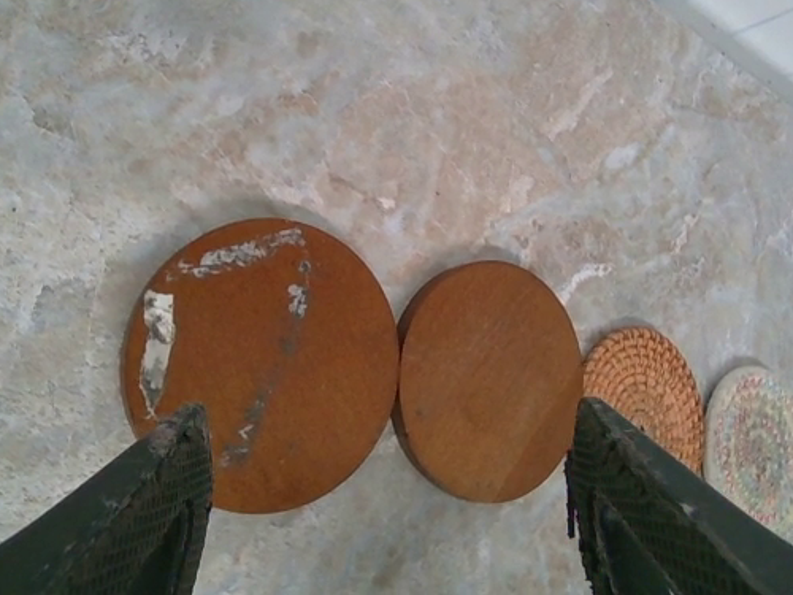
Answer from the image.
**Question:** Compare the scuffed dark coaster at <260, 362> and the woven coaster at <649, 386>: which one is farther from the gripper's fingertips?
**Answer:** woven coaster

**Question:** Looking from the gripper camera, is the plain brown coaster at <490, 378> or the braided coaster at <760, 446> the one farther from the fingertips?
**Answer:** braided coaster

